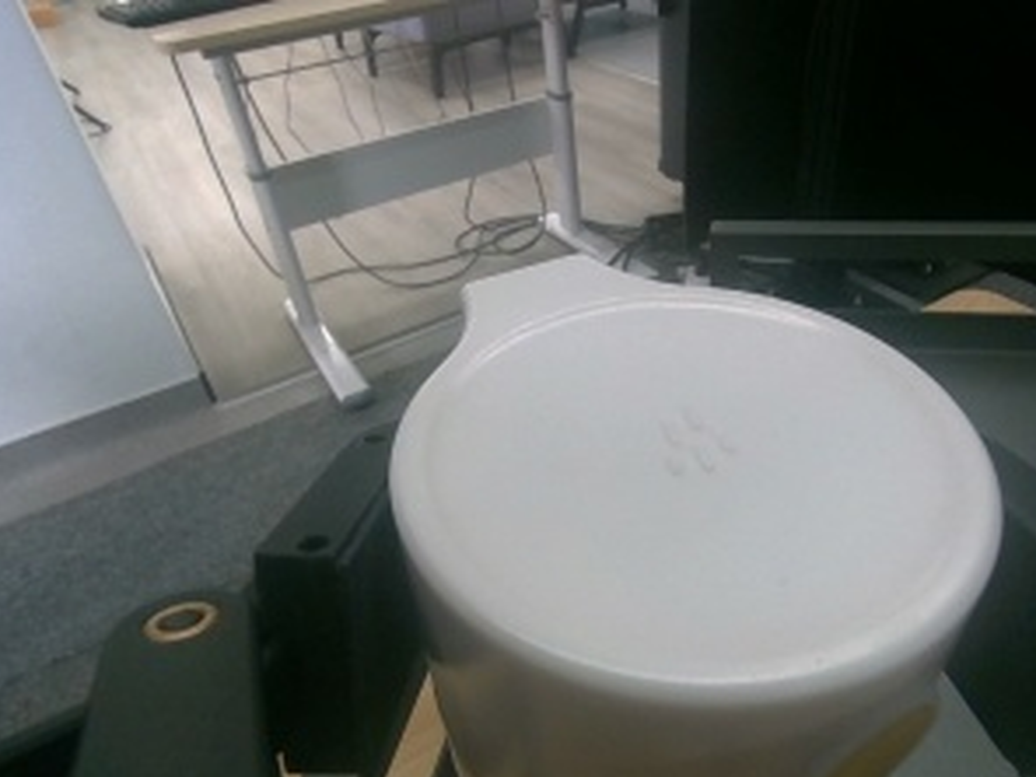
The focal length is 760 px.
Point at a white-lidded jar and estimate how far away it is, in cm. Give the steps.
Pixel: (698, 488)
Edge pixels: (407, 549), (995, 549)
Apparent size = 995 - 407 = 588 px
Actual size ≈ 5.2 cm
Distance = focal length * actual size / apparent size = 760 * 5.2 / 588 = 6.7 cm
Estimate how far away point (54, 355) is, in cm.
151.9
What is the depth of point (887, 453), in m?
0.075
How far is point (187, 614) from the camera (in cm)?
6.9
